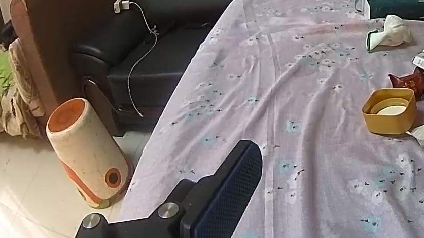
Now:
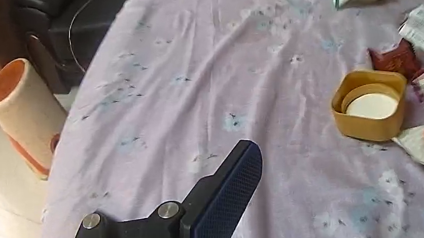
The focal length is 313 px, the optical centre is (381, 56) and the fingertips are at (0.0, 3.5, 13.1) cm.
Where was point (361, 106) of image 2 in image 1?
[383, 111]
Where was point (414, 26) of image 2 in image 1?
out of view
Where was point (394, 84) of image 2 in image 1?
[407, 96]
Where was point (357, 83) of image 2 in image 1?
[381, 98]
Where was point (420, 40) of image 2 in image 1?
out of view
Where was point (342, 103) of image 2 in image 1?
[370, 111]
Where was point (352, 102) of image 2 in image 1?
[378, 112]
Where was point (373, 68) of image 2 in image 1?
[392, 87]
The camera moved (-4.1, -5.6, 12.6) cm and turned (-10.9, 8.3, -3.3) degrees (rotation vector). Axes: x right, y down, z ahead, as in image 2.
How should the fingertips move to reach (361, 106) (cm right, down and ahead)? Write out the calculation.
Match in image 1: (383, 111)
Lens distortion: small
Corrected for the turn = (383, 111) rotated by (10.9, -8.3, 3.3) degrees = (336, 50)
Shift in y = 50 - 106 = -56 px
Pixels from centre = 50 - 56 = -6 px
Depth = (focal length * move down - pixels from centre * move ahead) / shift = (313 * (-5.6) - (-6) * 12.6) / (-56) = (-1752.8 - (-75.6)) / (-56) = -1677.2 / (-56) = 29.9 cm
Right of the camera = (x - centre x) * depth / focal length = (361 - 381) * 29.9 / 313 = -1.9 cm
Down from the camera = (y - centre y) * depth / focal length = (106 - 56) * 29.9 / 313 = 4.8 cm
From the fingertips = (right, down, depth) - fingertips = (-1.9, 4.8, 29.9) - (0.0, 3.5, 13.1) = (-1.9, 1.3, 16.8) cm
Would closing now pinch that exact spot? no
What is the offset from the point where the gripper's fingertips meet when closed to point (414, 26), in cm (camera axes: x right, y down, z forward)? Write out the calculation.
Match in image 1: out of view, so can't triangulate
Depth: about 37.8 cm
Right of the camera: about 4.0 cm
Down from the camera: about -3.8 cm
From the fingertips = (right, down, depth) - fingertips = (4.0, -3.8, 37.8) - (0.0, 3.5, 13.1) = (4.0, -7.3, 24.7) cm
Would closing now pinch that exact spot? no
